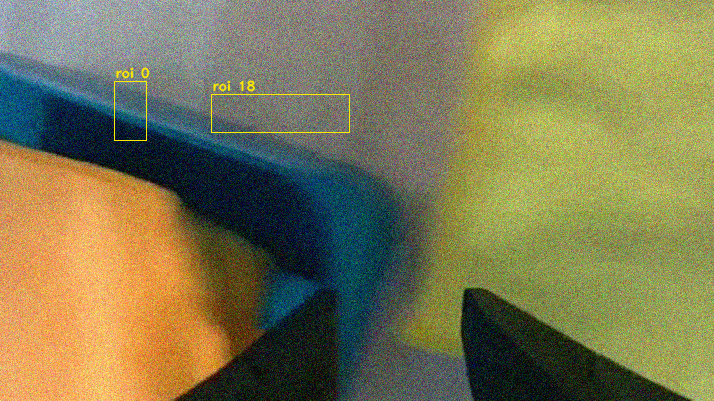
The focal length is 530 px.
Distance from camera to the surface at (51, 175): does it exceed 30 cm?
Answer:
no
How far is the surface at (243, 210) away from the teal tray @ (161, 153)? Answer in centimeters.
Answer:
3.6
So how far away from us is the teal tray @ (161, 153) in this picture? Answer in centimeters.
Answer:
18.6
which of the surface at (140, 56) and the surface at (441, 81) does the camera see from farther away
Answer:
surface at (140, 56)
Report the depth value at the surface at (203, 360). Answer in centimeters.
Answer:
15.9
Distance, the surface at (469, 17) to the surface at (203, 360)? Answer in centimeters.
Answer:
13.0
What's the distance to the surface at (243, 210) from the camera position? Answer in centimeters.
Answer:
18.2
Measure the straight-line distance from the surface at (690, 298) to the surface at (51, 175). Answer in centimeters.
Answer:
20.2
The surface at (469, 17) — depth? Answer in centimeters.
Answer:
15.8
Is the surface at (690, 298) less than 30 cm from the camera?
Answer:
yes
